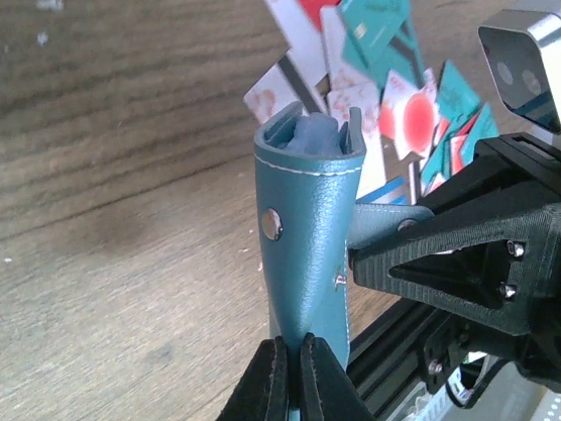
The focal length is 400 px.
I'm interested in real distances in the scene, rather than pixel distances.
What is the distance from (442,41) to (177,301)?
347mm

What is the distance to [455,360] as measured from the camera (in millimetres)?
425

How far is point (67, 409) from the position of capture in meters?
0.194

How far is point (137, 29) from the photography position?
203 mm

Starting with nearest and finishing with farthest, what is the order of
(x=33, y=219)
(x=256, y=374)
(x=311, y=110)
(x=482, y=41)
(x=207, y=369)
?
(x=256, y=374)
(x=482, y=41)
(x=33, y=219)
(x=207, y=369)
(x=311, y=110)

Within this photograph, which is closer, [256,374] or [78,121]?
[256,374]

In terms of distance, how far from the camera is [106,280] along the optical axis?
0.662 ft

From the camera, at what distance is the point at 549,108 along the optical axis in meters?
0.137

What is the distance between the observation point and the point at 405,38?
0.343 m

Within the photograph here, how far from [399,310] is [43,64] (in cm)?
33.7

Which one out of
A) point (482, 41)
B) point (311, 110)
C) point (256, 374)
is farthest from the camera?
point (311, 110)

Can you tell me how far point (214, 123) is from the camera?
235 millimetres

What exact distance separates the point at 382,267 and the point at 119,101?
0.150 m

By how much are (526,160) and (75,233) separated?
0.208 meters

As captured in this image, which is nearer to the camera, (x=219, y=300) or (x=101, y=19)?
(x=101, y=19)

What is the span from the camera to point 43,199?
18.2 cm

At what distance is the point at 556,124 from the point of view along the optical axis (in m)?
0.139

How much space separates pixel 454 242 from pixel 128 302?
0.163m

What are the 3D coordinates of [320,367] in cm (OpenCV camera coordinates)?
(0.8, 3.0, 7.4)

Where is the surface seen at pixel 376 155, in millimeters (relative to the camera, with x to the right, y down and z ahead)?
(81, -46, 331)

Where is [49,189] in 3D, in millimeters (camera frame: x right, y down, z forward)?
(-106, -10, 183)

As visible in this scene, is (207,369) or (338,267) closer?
(338,267)

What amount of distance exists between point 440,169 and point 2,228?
365 millimetres
